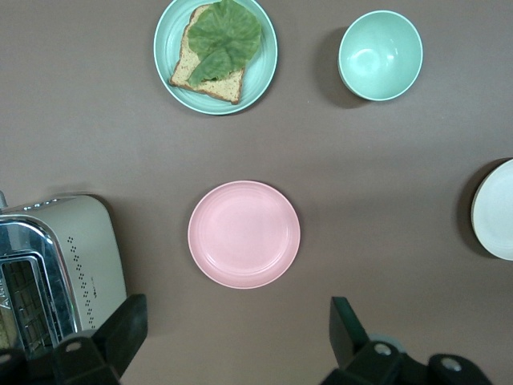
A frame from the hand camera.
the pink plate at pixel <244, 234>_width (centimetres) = 20.1
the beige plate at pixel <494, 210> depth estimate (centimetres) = 57.7
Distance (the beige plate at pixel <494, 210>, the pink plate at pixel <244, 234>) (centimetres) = 47.0
